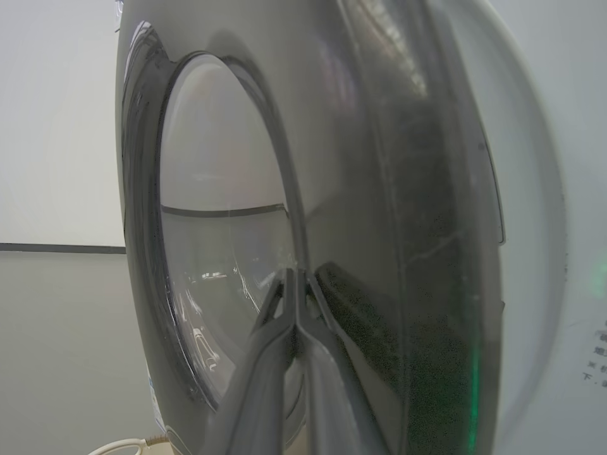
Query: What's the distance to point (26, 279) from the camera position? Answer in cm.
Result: 105.7 cm
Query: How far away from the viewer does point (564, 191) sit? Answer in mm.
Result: 107 mm
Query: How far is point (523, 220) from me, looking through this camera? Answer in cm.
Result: 11.7 cm
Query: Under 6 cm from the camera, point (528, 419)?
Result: No
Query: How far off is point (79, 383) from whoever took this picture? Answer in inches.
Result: 25.1 in
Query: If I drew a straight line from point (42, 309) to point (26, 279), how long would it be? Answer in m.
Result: 0.273 m
